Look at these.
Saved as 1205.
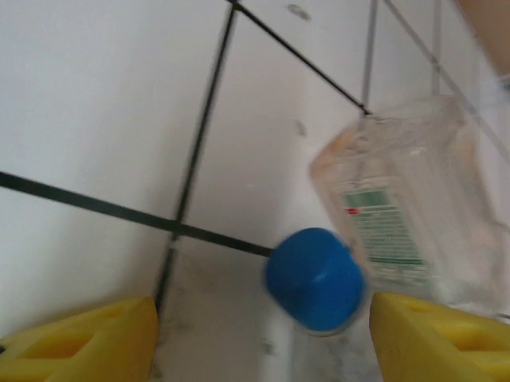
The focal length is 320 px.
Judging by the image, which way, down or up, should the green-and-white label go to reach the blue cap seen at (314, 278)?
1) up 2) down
2)
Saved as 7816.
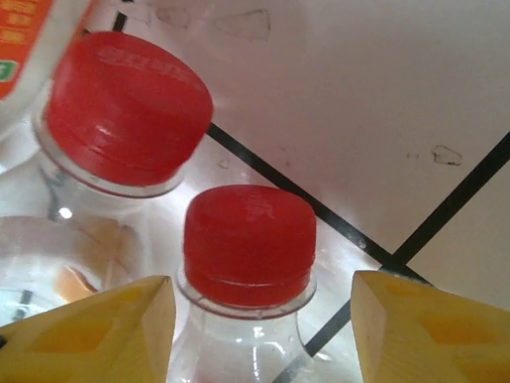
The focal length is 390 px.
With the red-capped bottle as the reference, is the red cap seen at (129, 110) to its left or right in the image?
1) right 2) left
2)
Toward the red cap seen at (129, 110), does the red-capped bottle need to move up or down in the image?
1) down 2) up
2)
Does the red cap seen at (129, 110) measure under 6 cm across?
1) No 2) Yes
2)
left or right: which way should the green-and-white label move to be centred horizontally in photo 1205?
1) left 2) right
1)
